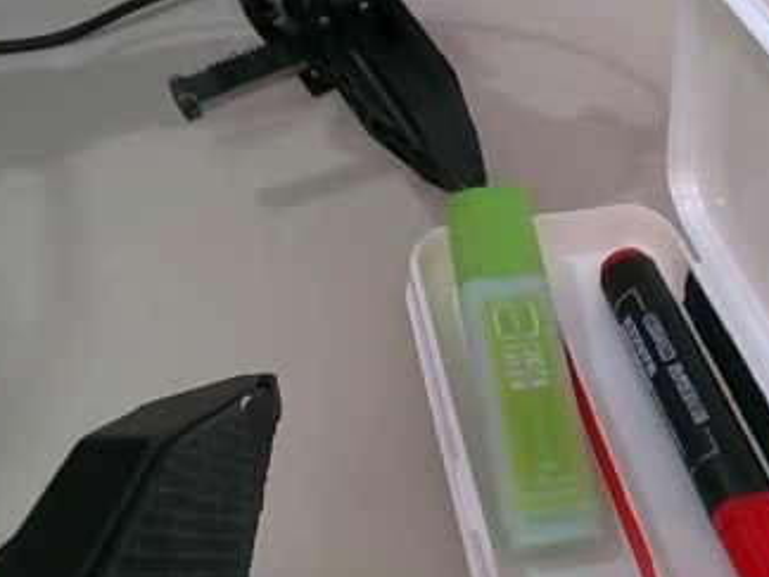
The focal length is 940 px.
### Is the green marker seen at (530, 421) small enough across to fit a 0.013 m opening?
no

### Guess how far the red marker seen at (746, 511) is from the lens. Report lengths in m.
0.233 m

